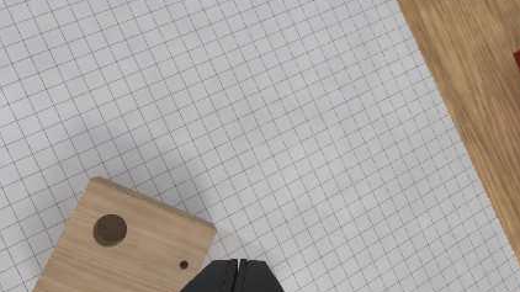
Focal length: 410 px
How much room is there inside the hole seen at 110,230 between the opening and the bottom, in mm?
17
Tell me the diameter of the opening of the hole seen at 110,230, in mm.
21
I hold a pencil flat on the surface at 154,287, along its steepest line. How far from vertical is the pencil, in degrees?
90
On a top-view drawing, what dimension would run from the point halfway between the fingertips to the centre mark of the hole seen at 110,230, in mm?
60
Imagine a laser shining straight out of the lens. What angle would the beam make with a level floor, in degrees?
78
